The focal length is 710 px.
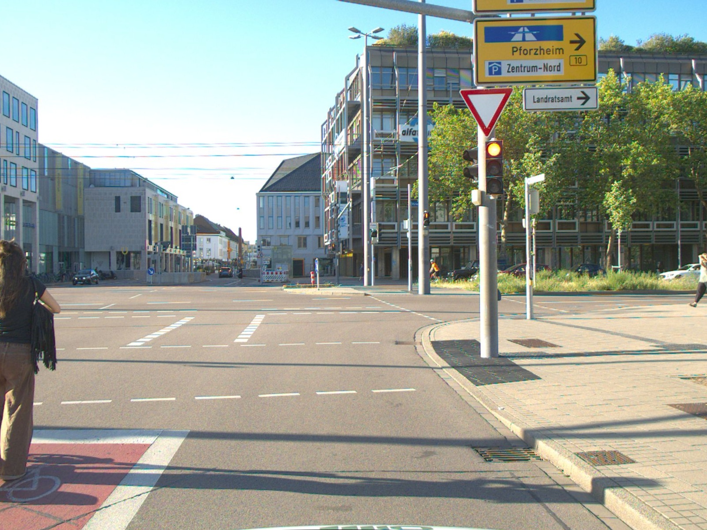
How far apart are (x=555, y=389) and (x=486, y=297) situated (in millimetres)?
19494

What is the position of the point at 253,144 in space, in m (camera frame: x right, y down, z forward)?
(-4.76, -5.49, 33.87)

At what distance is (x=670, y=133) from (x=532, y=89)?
6235 cm

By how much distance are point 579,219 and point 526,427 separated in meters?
65.5

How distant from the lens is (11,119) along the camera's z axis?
77.6 meters

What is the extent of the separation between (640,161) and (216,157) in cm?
3412

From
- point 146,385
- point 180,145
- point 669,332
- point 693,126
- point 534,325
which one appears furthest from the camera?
point 693,126

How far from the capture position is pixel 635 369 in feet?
31.1

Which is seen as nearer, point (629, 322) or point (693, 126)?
point (629, 322)

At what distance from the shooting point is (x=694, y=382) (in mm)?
8395

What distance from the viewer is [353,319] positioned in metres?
18.7

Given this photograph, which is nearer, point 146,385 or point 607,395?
point 607,395

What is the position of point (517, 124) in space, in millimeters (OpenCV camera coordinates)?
(13751, -11274, 60255)

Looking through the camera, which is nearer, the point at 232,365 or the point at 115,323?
the point at 232,365

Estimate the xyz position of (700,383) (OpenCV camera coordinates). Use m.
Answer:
(4.04, 1.31, 8.40)

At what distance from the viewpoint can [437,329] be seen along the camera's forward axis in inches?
620

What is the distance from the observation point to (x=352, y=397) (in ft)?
26.4

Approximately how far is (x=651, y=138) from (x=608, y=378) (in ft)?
178

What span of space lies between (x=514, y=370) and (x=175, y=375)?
4.58 meters

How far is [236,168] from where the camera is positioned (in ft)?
111

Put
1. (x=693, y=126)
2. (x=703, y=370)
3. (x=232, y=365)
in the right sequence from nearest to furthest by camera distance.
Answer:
(x=703, y=370) → (x=232, y=365) → (x=693, y=126)

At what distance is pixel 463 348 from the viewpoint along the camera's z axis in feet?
40.9

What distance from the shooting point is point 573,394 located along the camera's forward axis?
809cm
